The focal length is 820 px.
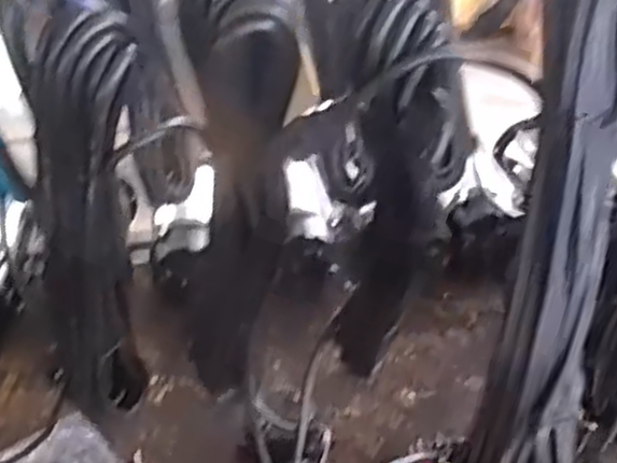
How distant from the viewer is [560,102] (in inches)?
17.04

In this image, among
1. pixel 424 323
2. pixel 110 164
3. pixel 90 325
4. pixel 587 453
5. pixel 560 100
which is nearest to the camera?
pixel 560 100

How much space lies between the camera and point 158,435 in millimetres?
1049

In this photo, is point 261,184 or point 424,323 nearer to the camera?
point 261,184

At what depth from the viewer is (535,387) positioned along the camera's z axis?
1.453 feet

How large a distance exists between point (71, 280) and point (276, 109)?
0.189 m

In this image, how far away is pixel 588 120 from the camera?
430 millimetres

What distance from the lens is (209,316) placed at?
0.610 m

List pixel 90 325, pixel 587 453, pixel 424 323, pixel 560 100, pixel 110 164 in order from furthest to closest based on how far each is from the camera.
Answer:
pixel 424 323 > pixel 587 453 > pixel 90 325 > pixel 110 164 > pixel 560 100

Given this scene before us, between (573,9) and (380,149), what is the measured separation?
12.9 centimetres

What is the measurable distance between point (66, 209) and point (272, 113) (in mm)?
140

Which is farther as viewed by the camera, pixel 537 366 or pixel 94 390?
pixel 94 390

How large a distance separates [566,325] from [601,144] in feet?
0.327

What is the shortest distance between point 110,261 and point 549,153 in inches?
11.40

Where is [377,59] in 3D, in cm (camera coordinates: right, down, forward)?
(3.7, -9.2, 43.7)

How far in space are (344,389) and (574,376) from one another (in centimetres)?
65.5

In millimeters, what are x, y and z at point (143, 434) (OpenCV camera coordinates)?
(-207, 256, 1044)

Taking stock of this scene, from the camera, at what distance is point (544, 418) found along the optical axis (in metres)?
0.444

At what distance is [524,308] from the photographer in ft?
1.450

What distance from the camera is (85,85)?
1.427 ft

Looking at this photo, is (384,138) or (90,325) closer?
(384,138)

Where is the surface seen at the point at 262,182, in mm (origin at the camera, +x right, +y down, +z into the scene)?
(-30, -32, 532)

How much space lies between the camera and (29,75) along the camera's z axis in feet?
1.490
